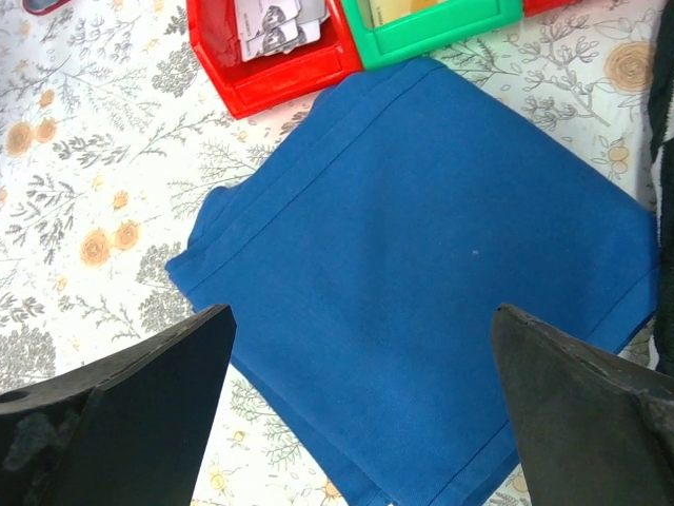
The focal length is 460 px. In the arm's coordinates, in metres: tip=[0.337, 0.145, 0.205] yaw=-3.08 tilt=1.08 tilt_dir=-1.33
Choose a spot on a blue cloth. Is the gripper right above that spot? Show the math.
Blue cloth: at (418, 215)
Where the gripper would land: (441, 326)
Offset right in the image ≈ -0.013 m
Offset up in the image ≈ 0.077 m
Image right, in the arm's axes = (cos(yaw), sin(yaw)) = (cos(-3.08), sin(-3.08)) = (-0.998, -0.062)
Image up, in the arm's axes = (-sin(yaw), cos(yaw)) = (0.062, -0.998)
Move = offset right × image right + offset up × image up = -0.013 × (-0.998, -0.062) + 0.077 × (0.062, -0.998) = (0.018, -0.076) m
Target = tip + move = (0.337, 0.145) + (0.018, -0.076) = (0.355, 0.069) m
Distance to move = √(0.018² + (-0.076)²) = 0.078 m
Lined up (within 0.02 m)? 0.078 ≥ 0.02, so no
